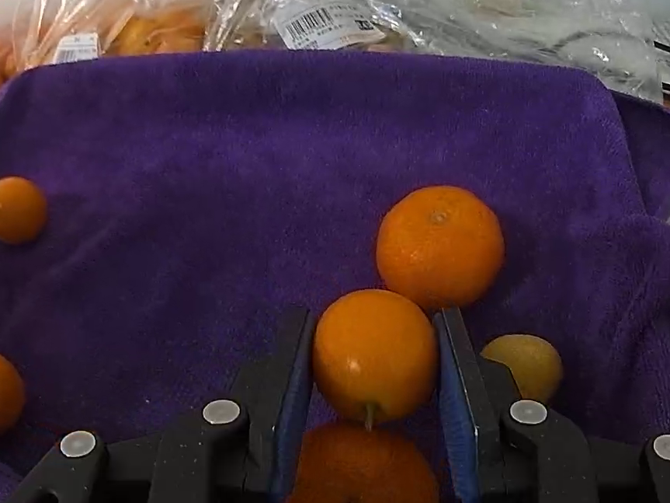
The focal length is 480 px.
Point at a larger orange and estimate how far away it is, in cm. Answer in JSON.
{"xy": [440, 246], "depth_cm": 13.6}
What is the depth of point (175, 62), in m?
0.221
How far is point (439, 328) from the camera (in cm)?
10.7
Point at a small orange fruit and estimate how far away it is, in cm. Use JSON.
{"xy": [375, 351], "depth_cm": 9.7}
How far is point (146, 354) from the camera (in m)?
0.143
